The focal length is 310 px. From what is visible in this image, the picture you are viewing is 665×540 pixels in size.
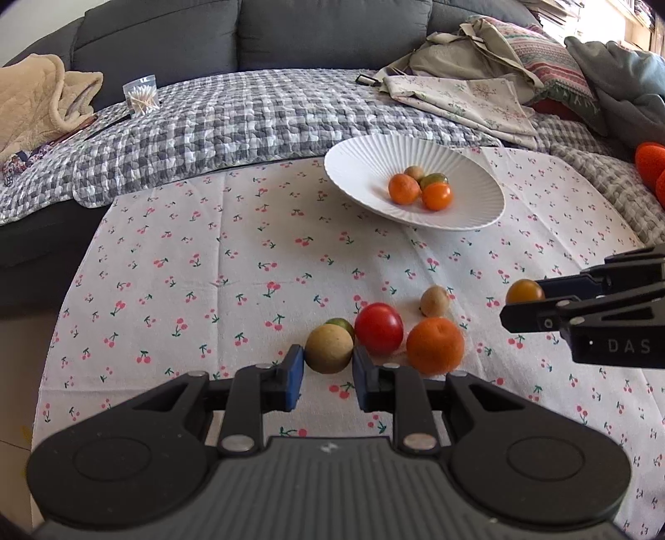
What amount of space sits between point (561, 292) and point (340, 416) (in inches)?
6.77

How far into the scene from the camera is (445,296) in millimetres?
241

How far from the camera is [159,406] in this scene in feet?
0.243

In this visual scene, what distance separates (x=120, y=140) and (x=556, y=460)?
1.946 ft

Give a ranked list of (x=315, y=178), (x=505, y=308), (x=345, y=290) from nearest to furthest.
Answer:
(x=505, y=308) < (x=345, y=290) < (x=315, y=178)

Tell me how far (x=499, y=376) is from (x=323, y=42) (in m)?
0.911

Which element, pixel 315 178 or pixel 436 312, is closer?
pixel 436 312

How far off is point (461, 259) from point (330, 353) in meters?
0.211

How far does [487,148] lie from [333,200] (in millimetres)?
305

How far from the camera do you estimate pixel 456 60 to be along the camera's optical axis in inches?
24.22

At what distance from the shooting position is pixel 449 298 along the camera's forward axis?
244 mm

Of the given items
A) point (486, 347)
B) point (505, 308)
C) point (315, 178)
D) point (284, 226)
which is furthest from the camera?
point (315, 178)

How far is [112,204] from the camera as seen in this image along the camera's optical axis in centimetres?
37.8

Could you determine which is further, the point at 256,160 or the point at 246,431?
the point at 256,160

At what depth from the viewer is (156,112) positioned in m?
0.471

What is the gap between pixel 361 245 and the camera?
30.8cm

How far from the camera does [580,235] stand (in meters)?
0.331

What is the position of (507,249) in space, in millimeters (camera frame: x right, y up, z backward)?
(205, 33, -312)

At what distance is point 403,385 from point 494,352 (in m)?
0.177

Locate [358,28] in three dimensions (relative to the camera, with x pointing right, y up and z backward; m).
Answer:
(0.087, 0.727, -0.680)

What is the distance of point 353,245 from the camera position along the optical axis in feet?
1.013

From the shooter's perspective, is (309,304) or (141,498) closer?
(141,498)

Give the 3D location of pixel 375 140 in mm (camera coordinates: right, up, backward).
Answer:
(66, 194, -399)
